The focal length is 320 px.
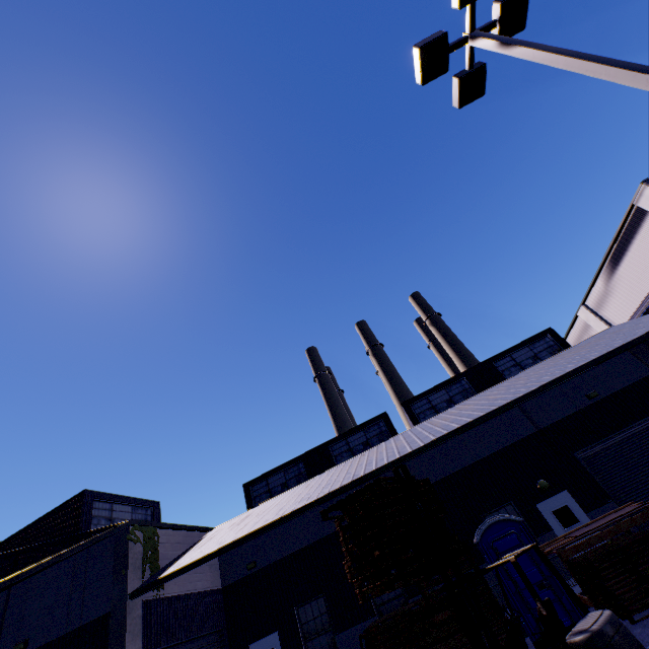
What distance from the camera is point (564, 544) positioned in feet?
29.6

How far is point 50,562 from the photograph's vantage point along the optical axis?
9.96 m

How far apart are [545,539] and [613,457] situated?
4820mm

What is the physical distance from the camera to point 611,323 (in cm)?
1759

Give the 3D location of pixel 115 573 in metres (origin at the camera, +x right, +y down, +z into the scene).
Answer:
(-7.85, 9.33, 12.16)

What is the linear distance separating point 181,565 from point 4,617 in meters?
7.82

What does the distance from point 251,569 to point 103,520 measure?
7.62m

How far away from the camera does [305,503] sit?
11.6 metres

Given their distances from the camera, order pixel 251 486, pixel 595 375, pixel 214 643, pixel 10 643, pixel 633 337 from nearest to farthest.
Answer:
pixel 633 337 → pixel 10 643 → pixel 214 643 → pixel 595 375 → pixel 251 486

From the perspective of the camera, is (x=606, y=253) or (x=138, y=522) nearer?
(x=138, y=522)

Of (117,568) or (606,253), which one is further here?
(606,253)

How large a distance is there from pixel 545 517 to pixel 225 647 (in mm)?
15274

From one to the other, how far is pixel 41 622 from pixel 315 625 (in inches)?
424

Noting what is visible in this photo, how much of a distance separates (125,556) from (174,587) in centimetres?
300

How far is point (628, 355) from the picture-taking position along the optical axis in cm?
1612

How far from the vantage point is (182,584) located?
46.6 feet

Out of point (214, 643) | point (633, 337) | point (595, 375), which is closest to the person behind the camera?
point (633, 337)

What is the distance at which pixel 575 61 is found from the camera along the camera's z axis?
494cm

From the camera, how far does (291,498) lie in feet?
47.5

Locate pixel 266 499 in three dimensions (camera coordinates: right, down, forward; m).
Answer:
(-3.79, 11.37, 21.09)

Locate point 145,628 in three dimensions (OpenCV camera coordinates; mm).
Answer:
(-6515, 11056, 11812)

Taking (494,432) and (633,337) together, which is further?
(494,432)

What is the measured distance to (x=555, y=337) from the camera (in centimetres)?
2067
